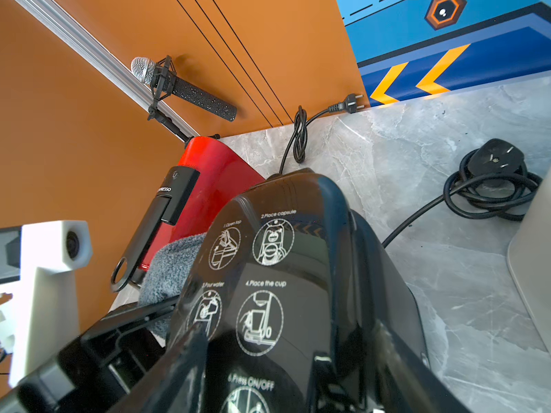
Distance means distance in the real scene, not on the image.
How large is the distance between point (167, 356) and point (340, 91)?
51.4 cm

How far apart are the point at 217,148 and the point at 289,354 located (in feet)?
0.974

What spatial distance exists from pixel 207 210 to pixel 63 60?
2.044ft

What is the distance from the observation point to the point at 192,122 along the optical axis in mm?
782

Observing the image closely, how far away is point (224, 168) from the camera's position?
1.114ft

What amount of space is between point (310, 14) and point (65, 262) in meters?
0.438

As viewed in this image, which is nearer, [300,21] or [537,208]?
[537,208]

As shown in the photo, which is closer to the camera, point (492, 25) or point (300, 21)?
point (492, 25)

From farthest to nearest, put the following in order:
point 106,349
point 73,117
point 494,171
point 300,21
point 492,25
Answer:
point 73,117
point 300,21
point 492,25
point 494,171
point 106,349

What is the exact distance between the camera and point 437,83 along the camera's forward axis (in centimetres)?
39.1

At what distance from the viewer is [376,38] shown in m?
0.367

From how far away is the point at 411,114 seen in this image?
1.280ft

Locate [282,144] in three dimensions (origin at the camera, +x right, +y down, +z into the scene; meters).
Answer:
(0.020, -0.141, 0.559)

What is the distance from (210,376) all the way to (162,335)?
0.105 meters

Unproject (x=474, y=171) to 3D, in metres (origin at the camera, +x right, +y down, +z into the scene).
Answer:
(0.243, -0.040, 0.266)

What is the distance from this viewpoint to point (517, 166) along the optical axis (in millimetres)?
243

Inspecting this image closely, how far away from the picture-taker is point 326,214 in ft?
0.380

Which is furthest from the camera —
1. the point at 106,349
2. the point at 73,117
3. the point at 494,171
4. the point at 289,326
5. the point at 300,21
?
the point at 73,117

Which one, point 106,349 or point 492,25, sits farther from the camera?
point 492,25

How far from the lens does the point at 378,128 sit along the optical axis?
0.417 metres

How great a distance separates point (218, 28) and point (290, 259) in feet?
1.669

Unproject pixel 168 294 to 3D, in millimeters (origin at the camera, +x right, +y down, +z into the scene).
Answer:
(-74, 58, 170)

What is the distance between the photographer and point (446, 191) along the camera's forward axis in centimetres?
27.7
